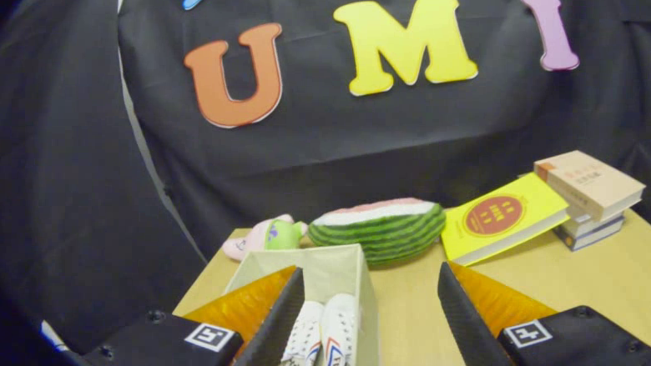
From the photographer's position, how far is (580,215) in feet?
1.144

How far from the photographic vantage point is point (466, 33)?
1.770ft

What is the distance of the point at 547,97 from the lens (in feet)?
1.784

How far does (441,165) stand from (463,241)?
29.0 centimetres

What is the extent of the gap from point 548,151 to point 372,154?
561 mm

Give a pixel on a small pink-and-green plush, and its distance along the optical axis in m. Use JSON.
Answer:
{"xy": [263, 236], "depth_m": 0.563}

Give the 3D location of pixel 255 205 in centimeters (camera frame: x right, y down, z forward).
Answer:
(-22.8, 8.6, 85.4)

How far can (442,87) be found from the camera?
0.614m

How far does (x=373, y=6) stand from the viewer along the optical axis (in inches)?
22.32

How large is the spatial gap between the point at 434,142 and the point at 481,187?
0.222 meters

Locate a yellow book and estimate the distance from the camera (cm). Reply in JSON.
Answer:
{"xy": [502, 219], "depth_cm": 45.1}

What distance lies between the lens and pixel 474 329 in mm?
76

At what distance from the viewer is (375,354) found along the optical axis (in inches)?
11.96

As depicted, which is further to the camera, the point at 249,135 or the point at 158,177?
the point at 158,177

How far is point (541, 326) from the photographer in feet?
0.183

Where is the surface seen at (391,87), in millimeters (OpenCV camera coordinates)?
(165, -284, 644)

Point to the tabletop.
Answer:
(601, 284)

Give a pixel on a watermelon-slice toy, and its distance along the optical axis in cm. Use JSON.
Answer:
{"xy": [380, 228], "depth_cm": 48.1}

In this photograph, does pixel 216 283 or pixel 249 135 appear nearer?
pixel 216 283

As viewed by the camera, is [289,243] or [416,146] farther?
[416,146]

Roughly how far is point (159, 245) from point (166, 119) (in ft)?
1.710
